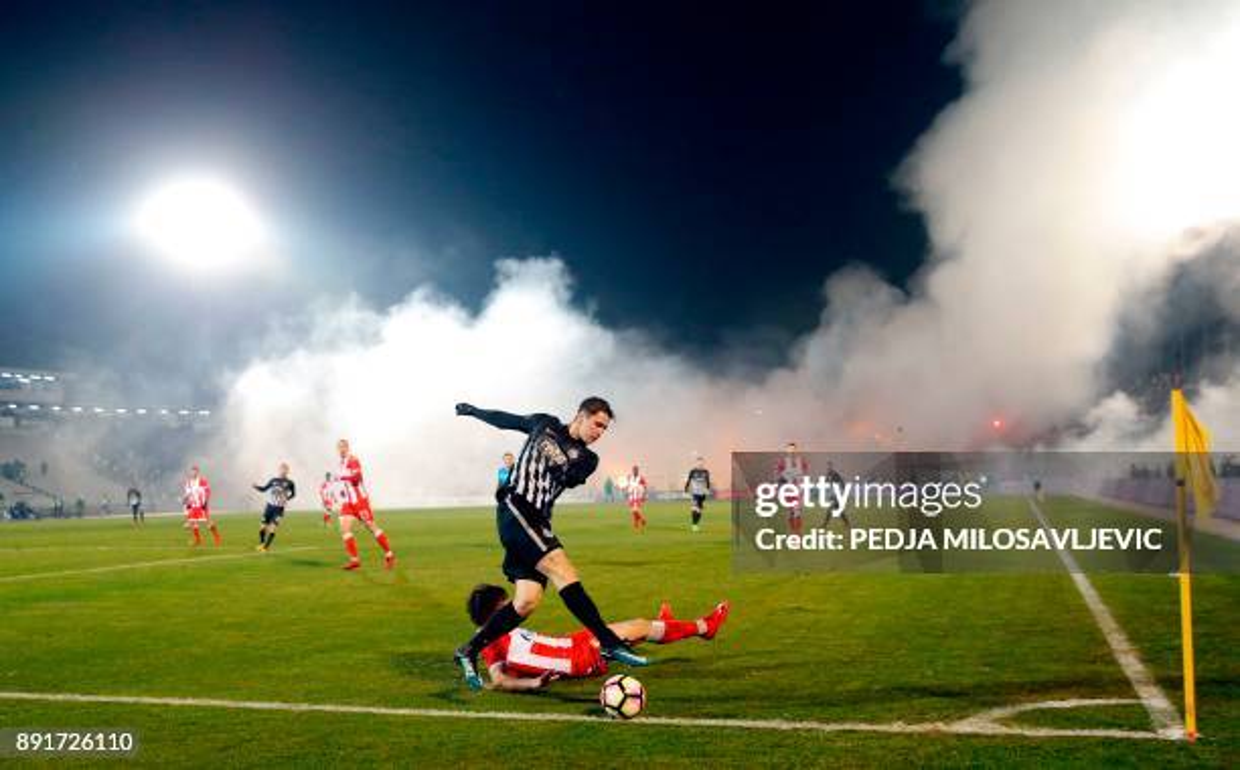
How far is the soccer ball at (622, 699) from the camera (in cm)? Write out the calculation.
Opposite edges: (598, 696), (646, 696)
Physical size ≈ 30.6 cm
Size in the image = 646 - 598 = 48 px
Focal length ≈ 1040 px
Depth = focal length * physical size / size in the image = 1040 * 30.6 / 48 = 663.0 cm
